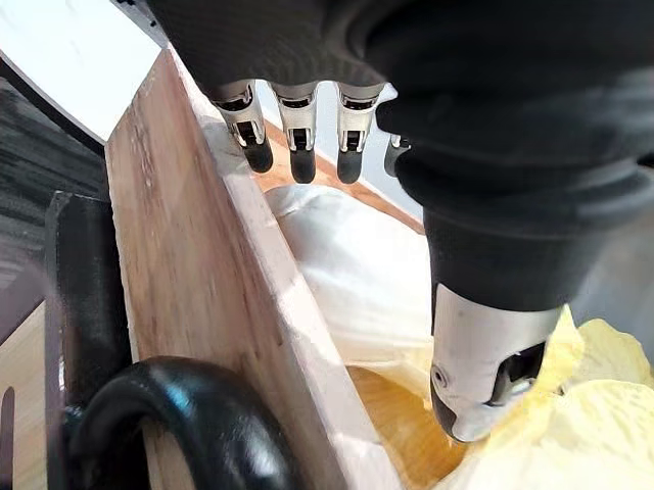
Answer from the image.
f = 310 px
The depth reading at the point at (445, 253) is 7 cm.
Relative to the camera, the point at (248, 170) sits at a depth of 14 cm.
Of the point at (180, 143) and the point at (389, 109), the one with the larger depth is the point at (180, 143).
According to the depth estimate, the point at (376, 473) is 8 cm from the camera.
